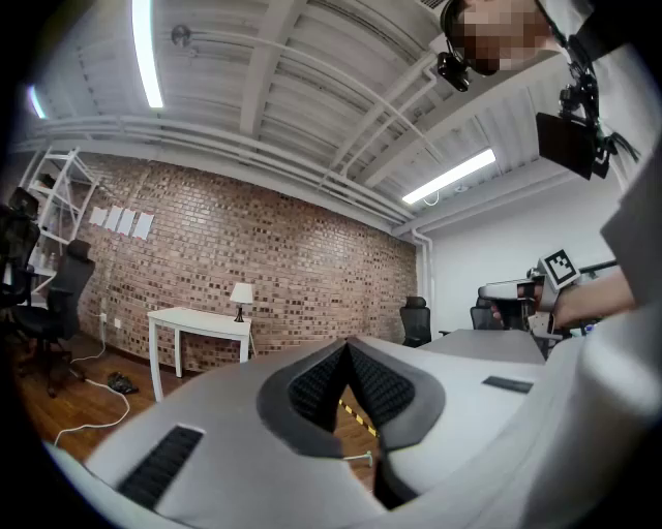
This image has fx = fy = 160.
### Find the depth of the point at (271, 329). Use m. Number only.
1.532

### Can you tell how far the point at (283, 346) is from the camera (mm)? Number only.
1559

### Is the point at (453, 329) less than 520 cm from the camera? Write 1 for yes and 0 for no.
1

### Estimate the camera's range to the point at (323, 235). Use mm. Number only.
2055

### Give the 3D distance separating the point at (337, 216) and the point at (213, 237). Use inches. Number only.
63.3

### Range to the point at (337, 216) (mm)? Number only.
2231

